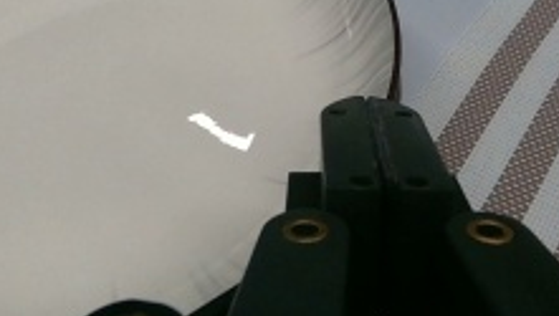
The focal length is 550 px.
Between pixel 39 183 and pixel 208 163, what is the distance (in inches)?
2.05

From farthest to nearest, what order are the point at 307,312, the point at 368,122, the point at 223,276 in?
the point at 223,276 → the point at 368,122 → the point at 307,312

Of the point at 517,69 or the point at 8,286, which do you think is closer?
the point at 8,286

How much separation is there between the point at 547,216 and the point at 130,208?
121 millimetres

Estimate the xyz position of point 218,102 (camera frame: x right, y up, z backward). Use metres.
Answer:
(-0.019, 0.018, -0.180)

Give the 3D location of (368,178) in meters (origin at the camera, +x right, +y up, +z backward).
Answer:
(0.013, -0.003, -0.080)

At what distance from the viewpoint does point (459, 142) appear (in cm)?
17.1

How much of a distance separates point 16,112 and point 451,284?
16.6cm

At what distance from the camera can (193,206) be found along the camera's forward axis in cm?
16.3

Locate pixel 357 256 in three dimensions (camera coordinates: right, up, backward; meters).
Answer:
(0.011, -0.014, -0.078)

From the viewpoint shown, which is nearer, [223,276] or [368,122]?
[368,122]

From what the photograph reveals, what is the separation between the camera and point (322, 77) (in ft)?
0.566

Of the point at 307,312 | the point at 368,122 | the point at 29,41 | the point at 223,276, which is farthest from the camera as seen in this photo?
the point at 29,41

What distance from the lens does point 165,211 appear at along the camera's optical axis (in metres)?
0.163

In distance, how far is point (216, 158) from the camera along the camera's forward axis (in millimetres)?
170

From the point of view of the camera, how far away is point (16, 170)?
17.7 centimetres

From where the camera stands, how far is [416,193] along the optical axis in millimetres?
74

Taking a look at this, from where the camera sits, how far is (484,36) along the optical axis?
0.640ft

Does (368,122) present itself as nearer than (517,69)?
Yes

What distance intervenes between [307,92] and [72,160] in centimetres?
7.7

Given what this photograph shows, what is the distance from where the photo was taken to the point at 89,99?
189 millimetres

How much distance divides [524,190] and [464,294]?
4.32 inches

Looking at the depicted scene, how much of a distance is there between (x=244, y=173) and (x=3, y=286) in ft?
0.234
